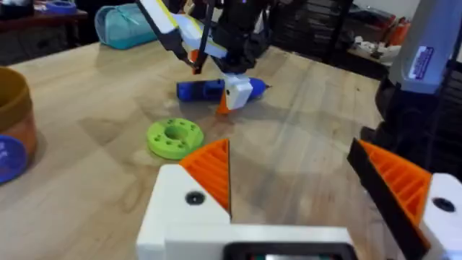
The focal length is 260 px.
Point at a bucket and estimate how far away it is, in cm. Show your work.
Pixel: (18, 134)
Edges: (18, 73), (18, 175)
Apparent size = 175 − 73 = 102 px
True size ≈ 12.9 cm
Depth = focal length × true size ÷ apparent size = 260 × 12.9 ÷ 102 = 32.9 cm
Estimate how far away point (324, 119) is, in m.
0.589
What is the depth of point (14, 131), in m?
0.296
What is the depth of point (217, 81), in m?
0.550
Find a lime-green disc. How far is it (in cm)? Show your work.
Pixel: (175, 134)
Edges: (147, 139), (203, 139)
Apparent size = 203 − 147 = 56 px
True size ≈ 8.5 cm
Depth = focal length × true size ÷ apparent size = 260 × 8.5 ÷ 56 = 39.5 cm
